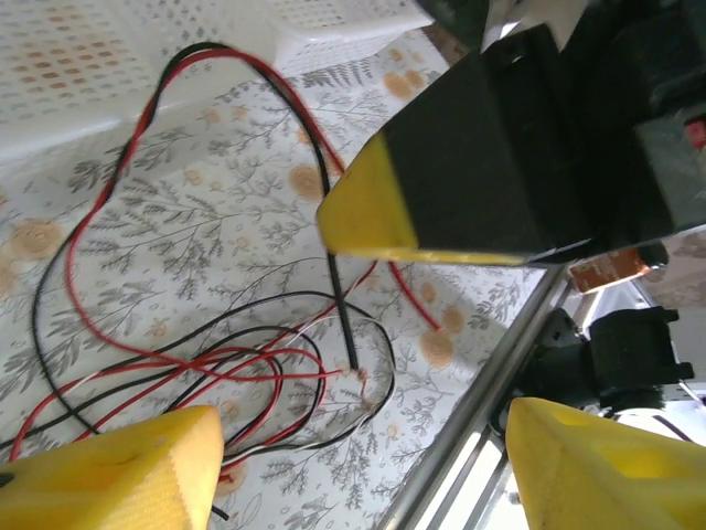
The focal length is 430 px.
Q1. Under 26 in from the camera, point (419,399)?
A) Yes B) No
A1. A

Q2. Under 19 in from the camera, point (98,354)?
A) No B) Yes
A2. B

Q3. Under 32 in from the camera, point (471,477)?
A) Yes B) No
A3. A

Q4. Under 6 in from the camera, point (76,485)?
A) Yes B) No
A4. A

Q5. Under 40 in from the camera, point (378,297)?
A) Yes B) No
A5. A

